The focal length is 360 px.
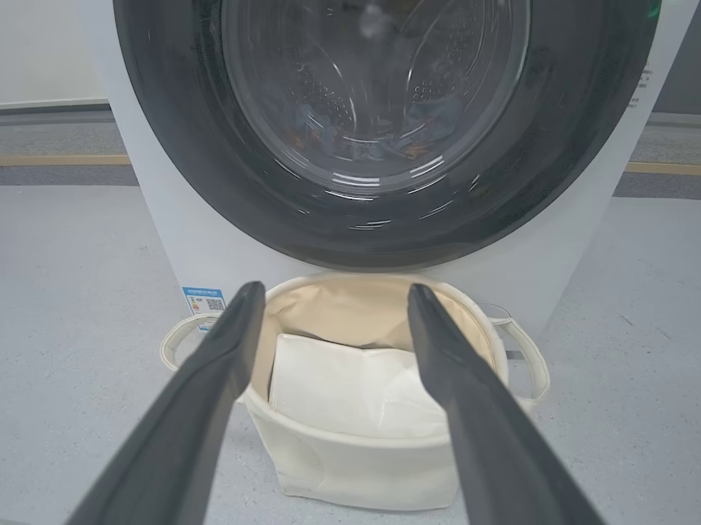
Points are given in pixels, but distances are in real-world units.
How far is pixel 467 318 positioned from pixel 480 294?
101mm

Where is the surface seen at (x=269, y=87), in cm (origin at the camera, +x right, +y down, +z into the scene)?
(-9.8, -21.2, 42.4)

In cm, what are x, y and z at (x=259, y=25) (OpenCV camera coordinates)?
(-9.7, -25.4, 37.1)

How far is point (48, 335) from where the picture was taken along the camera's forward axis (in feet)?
2.350

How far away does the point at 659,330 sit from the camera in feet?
2.290

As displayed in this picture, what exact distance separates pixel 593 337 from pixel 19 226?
60.43 inches

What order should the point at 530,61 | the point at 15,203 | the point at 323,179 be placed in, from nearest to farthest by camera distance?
the point at 530,61 < the point at 323,179 < the point at 15,203

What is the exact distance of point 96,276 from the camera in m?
0.860

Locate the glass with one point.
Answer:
[364,138]

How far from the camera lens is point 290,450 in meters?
0.377

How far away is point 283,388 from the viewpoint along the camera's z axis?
0.485 metres

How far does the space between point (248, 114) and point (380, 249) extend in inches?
8.85

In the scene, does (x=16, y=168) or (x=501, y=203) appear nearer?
(x=501, y=203)

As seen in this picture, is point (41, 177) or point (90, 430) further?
point (41, 177)

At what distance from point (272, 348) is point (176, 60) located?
14.19 inches

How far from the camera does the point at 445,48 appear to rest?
37.8 cm

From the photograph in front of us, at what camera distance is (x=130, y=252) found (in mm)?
932

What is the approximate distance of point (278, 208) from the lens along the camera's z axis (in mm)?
432
